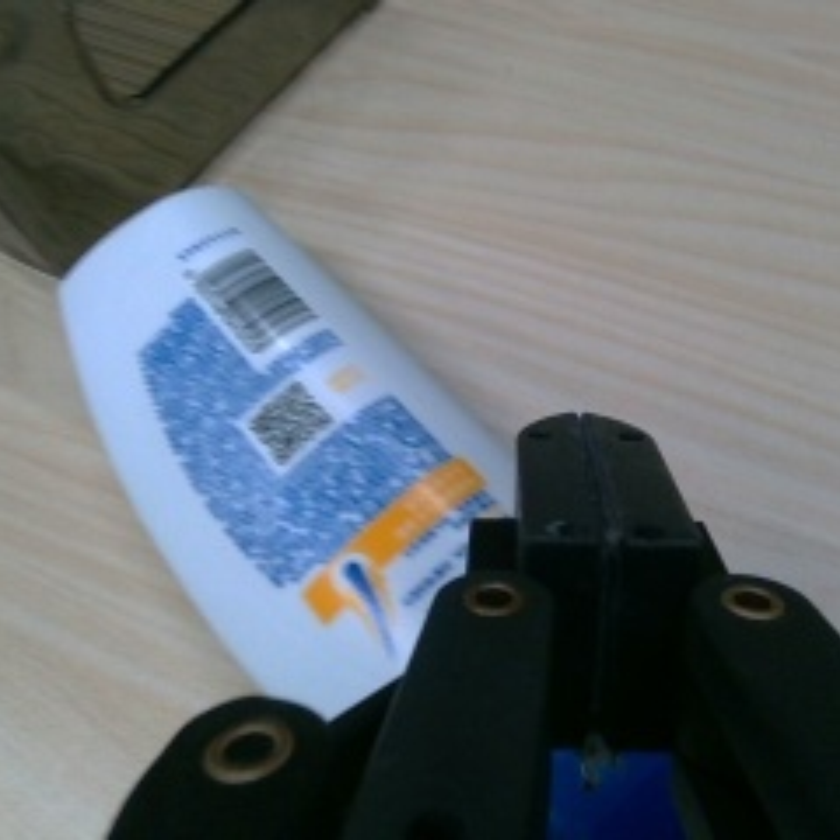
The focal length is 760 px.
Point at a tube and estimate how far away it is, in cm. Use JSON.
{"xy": [271, 435], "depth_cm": 13.4}
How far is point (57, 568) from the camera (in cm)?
16.2
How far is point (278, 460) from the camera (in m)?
0.132
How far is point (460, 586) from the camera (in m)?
0.074
